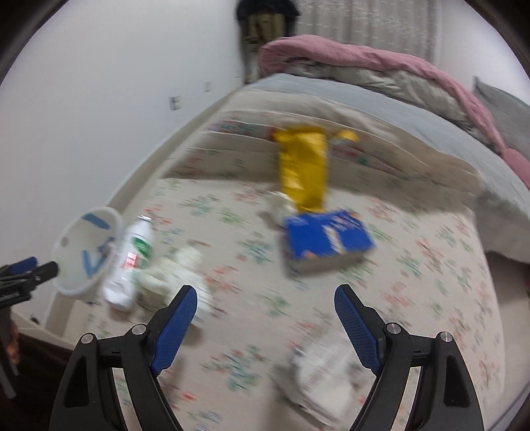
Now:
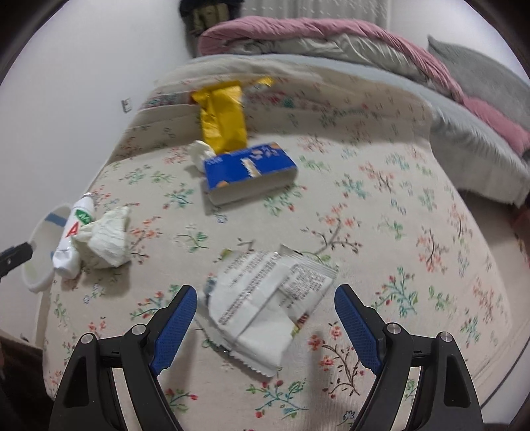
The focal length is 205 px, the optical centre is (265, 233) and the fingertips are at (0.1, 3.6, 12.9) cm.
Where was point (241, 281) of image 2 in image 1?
[322, 355]
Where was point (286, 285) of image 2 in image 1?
[354, 359]
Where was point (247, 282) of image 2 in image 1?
[326, 356]
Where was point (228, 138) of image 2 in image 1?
[309, 194]
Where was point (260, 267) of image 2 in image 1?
[337, 343]
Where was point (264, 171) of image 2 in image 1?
[348, 247]
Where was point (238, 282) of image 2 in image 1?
[319, 356]
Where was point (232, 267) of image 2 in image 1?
[313, 341]
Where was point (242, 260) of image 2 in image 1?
[321, 334]
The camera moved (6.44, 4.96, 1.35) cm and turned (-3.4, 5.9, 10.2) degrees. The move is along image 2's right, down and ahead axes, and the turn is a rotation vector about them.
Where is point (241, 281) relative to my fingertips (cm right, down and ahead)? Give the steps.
Match in image 1: (322, 355)
Lens distortion: too large to triangulate
Depth ≈ 13.7 cm
Right of the camera = (x − centre x) × depth ÷ focal length = (241 − 265) × 13.7 ÷ 205 = -1.6 cm
Down from the camera = (y − centre y) × depth ÷ focal length = (281 − 233) × 13.7 ÷ 205 = 3.2 cm
From the fingertips = (right, down, depth) − fingertips = (-1.6, 3.2, 13.7) − (0.1, 3.6, 12.9) = (-1.7, -0.4, 0.8) cm
Between the fingers? maybe
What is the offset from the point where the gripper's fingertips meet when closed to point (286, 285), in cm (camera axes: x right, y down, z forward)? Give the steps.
Match in image 1: (354, 359)
Lens distortion: too large to triangulate
Depth ≈ 13.9 cm
Right of the camera = (x − centre x) × depth ÷ focal length = (286 − 265) × 13.9 ÷ 205 = 1.4 cm
Down from the camera = (y − centre y) × depth ÷ focal length = (285 − 233) × 13.9 ÷ 205 = 3.5 cm
From the fingertips = (right, down, depth) − fingertips = (1.4, 3.5, 13.9) − (0.1, 3.6, 12.9) = (1.3, -0.1, 1.0) cm
Between the fingers? maybe
